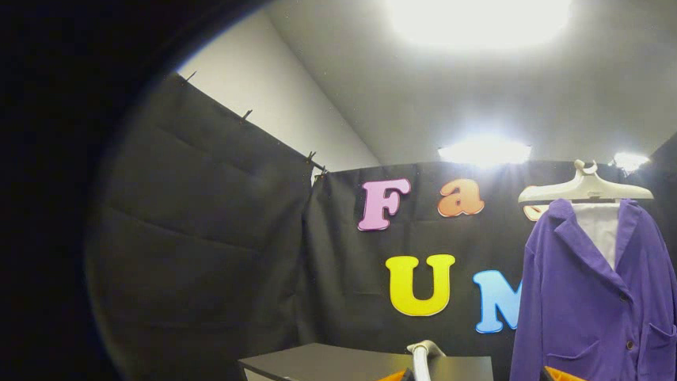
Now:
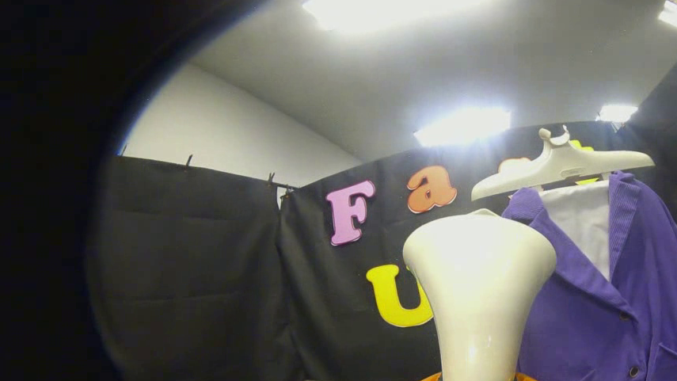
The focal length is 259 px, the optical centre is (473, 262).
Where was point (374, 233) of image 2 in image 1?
[400, 226]
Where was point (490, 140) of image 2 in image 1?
[518, 167]
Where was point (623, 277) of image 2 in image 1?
[624, 269]
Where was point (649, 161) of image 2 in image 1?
[651, 196]
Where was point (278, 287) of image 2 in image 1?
[293, 257]
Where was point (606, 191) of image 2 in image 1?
[617, 210]
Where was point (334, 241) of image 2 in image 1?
[361, 226]
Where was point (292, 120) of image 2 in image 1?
[335, 110]
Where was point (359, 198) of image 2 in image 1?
[394, 193]
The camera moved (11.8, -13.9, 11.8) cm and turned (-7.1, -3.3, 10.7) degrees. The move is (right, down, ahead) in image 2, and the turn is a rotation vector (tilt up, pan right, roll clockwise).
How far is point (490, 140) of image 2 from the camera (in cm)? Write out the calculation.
In image 1: (518, 167)
Lens distortion: too large to triangulate
Depth by eye ≈ 112.5 cm
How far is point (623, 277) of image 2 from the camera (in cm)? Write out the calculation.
In image 1: (624, 269)
Lens distortion: too large to triangulate
Depth by eye ≈ 38.3 cm
